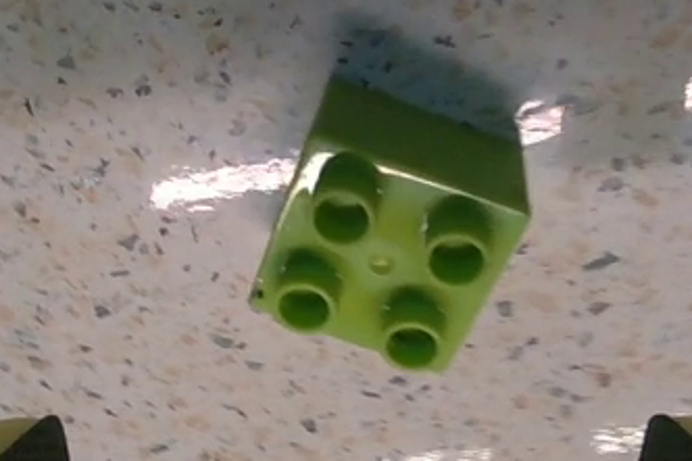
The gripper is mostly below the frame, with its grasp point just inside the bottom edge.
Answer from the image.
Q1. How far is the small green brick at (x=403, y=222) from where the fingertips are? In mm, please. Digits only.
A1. 32

